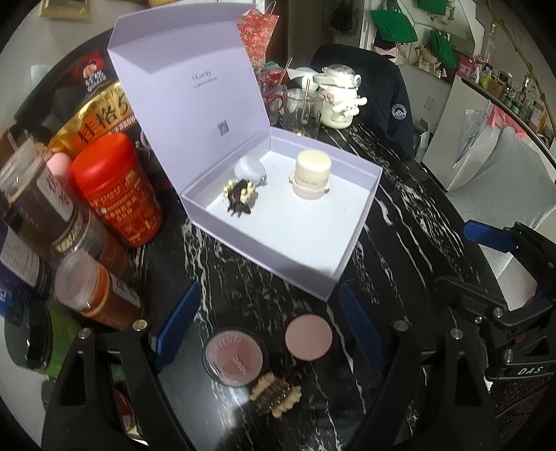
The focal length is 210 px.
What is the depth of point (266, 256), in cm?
24.6
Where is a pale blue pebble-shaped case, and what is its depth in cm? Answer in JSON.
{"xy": [248, 168], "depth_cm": 31.9}
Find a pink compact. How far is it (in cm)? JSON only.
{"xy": [234, 357], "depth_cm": 16.8}
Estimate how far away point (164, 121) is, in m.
0.218
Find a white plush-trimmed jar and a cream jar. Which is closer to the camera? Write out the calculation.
White plush-trimmed jar: at (339, 97), depth ≈ 41.4 cm
Cream jar: at (312, 173), depth ≈ 29.5 cm
Depths: 29.5 < 41.4
Answer: cream jar
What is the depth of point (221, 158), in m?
0.309
